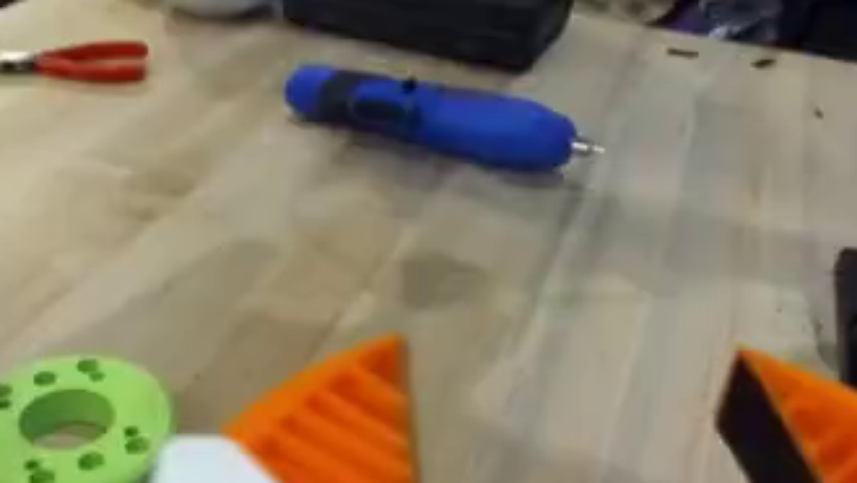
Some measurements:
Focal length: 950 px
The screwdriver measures 2in across.
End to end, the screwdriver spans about 8in.
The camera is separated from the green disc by 16in.
